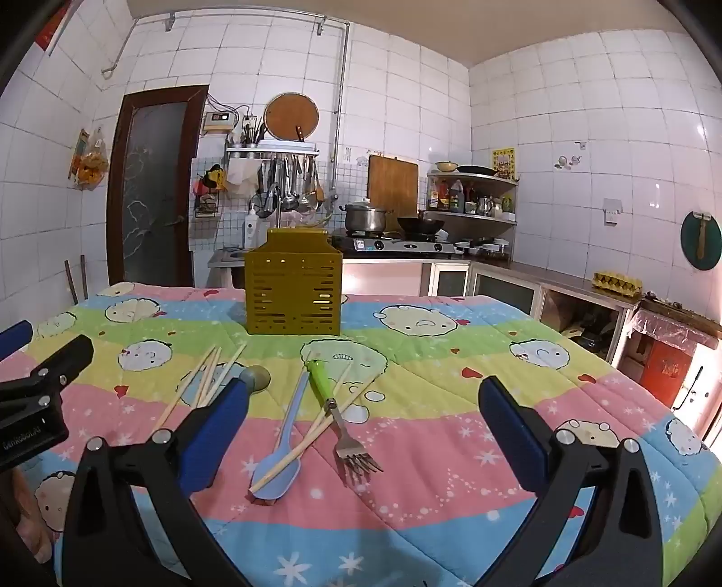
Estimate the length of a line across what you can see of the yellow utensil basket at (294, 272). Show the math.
True span ≈ 14.9 cm
Opposite edges: (245, 280), (340, 282)
Apparent span = sqrt((340 - 245)^2 + (282 - 280)^2) = 95 px
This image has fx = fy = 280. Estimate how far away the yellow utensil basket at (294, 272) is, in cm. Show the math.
Distance = focal length * true span / apparent span = 280 * 14.9 / 95 = 43.9 cm
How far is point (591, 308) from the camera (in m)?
1.296
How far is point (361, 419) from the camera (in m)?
0.243
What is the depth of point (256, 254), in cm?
39.4
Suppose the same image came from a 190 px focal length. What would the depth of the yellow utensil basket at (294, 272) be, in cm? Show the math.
Distance = focal length * true span / apparent span = 190 * 14.9 / 95 = 29.8 cm
